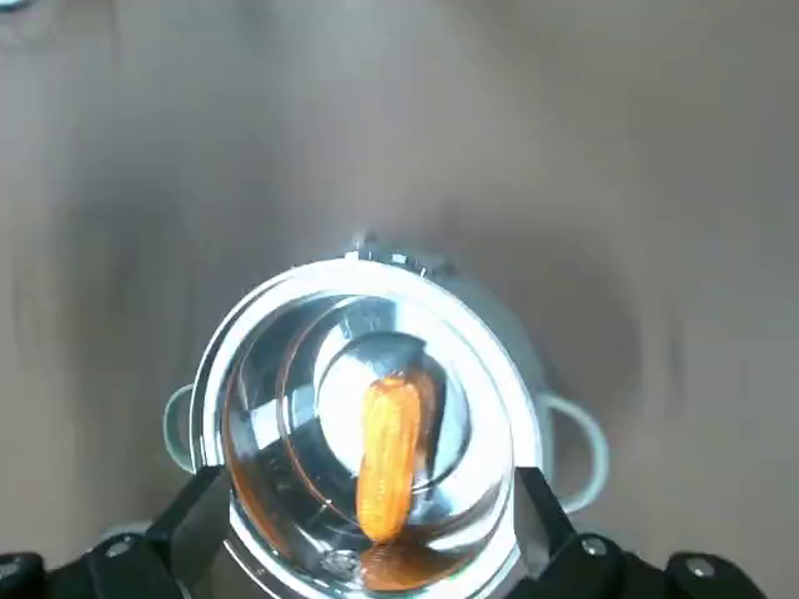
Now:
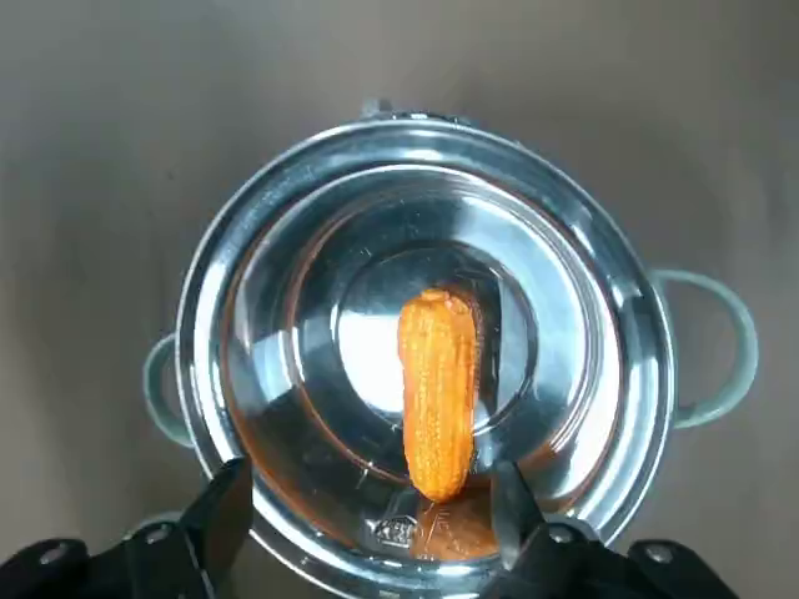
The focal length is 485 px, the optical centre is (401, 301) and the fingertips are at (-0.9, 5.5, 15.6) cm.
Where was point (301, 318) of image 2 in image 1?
[291, 383]
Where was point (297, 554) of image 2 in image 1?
[256, 565]
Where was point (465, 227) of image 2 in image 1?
[425, 330]
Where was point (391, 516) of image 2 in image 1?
[337, 547]
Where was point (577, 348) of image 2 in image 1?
[499, 439]
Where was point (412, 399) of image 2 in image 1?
[365, 460]
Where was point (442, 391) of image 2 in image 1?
[388, 457]
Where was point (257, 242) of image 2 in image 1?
[259, 331]
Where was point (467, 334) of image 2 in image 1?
[412, 416]
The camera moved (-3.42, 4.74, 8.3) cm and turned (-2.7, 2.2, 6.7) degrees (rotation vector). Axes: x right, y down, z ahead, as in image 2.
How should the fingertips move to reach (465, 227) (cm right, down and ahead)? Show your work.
In image 1: (425, 330)
Lens distortion: small
With the camera's turn undone = (425, 330) rotated by (2.7, -2.2, -6.7) degrees = (408, 305)
Parallax in y = 305 - 227 = 78 px
Pixels from centre = 305 - 301 = 4 px
Depth = (focal length * move down - pixels from centre * move ahead) / parallax = (485 * 4.74 - 4 * 8.3) / 78 = (2298.9 - 33.2) / 78 = 2265.7 / 78 = 29.0 cm
Right of the camera = (x - centre x) * depth / focal length = (465 - 401) * 29.0 / 485 = 3.8 cm
Down from the camera = (y - centre y) * depth / focal length = (227 - 301) * 29.0 / 485 = -4.4 cm
Offset = (right, down, depth) - fingertips = (3.8, -4.4, 29.0) - (-0.9, 5.5, 15.6) = (4.7, -9.9, 13.4) cm
Is that point where the fingertips would close? no
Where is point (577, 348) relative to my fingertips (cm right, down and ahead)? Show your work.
In image 1: (499, 439)
Lens distortion: small
With the camera's turn undone = (499, 439) rotated by (2.7, -2.2, -6.7) degrees = (493, 403)
Parallax in x = 493 - 577 = -84 px
Pixels from centre = 493 - 401 = 92 px
Depth = (focal length * move right - pixels from centre * move ahead) / parallax = (485 * (-3.42) - 92 * 8.3) / (-84) = (-1658.7 - 763.6) / (-84) = -2422.3 / (-84) = 28.8 cm
Right of the camera = (x - centre x) * depth / focal length = (577 - 401) * 28.8 / 485 = 10.5 cm
Down from the camera = (y - centre y) * depth / focal length = (348 - 301) * 28.8 / 485 = 2.8 cm
Offset = (right, down, depth) - fingertips = (10.5, 2.8, 28.8) - (-0.9, 5.5, 15.6) = (11.4, -2.7, 13.2) cm
Is that point where the fingertips would close? no
